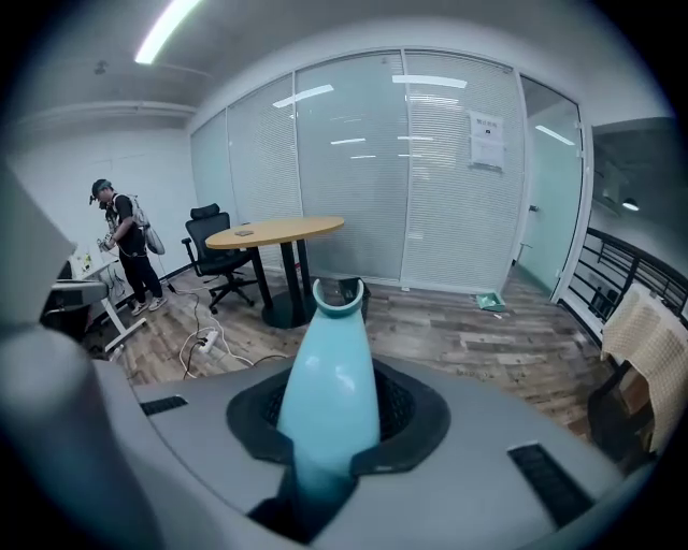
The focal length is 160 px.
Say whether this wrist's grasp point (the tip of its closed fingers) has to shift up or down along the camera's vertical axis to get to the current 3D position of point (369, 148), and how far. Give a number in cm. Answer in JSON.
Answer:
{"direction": "up", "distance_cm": 113.1}

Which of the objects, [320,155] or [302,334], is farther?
[320,155]

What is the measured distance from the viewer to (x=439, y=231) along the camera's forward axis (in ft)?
4.38

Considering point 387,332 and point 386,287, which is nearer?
point 387,332

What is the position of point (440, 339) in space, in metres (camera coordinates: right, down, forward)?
(0.700, 0.483, 1.006)

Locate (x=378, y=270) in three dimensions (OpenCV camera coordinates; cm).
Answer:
(39.3, -2.1, 169.2)

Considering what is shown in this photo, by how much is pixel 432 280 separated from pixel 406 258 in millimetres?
369

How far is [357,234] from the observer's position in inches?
62.82

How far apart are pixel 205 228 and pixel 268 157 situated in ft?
3.44

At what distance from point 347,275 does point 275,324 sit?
3.095 feet

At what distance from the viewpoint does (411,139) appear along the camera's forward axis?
42.22 inches

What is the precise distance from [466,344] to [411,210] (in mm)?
1171

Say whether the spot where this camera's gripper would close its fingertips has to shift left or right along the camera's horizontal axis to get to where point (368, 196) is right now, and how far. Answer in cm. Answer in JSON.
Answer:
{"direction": "right", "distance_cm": 25.0}

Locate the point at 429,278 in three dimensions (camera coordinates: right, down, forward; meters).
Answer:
(0.898, 0.068, 1.548)

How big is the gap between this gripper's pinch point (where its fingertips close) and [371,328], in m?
1.15

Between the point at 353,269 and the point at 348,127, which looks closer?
the point at 348,127

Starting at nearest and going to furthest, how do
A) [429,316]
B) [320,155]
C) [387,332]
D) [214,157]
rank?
[387,332], [429,316], [320,155], [214,157]

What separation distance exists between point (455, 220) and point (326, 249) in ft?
4.31

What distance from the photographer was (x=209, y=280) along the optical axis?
5.870 ft

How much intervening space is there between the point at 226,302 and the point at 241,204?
1275 mm

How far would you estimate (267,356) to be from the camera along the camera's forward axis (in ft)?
3.11

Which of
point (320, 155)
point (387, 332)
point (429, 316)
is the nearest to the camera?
point (387, 332)

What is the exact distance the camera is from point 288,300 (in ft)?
4.95

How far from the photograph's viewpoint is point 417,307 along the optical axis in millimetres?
1343

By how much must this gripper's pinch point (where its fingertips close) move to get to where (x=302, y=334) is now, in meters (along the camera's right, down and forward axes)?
(-0.278, 0.405, 1.024)

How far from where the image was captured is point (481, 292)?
1.40 metres

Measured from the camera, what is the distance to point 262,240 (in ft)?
2.29
